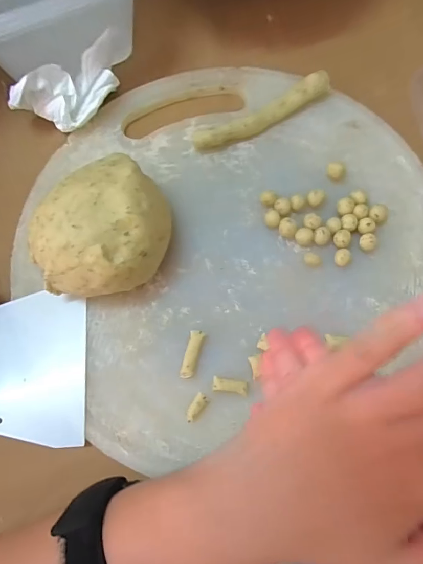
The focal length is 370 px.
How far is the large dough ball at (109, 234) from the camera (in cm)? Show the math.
Edge pixels: (28, 229), (172, 229)
Real size ≈ 10.5 cm
Size in pixels = 172 - 28 = 144 px
Distance from the camera = focal length * real size / size in pixels = 370 * 10.5 / 144 = 27.0 cm
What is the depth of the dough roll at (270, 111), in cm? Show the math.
Edge pixels: (195, 149), (330, 81)
Real size ≈ 12.8 cm
Size in pixels = sqrt((330 - 195)^2 + (149 - 81)^2) = 151 px
Distance from the camera = focal length * real size / size in pixels = 370 * 12.8 / 151 = 31.4 cm
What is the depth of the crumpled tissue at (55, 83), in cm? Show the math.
Edge pixels: (8, 105), (114, 47)
Real size ≈ 10.0 cm
Size in pixels = sqrt((114 - 8)^2 + (105 - 47)^2) = 121 px
Distance from the camera = focal length * real size / size in pixels = 370 * 10.0 / 121 = 30.6 cm
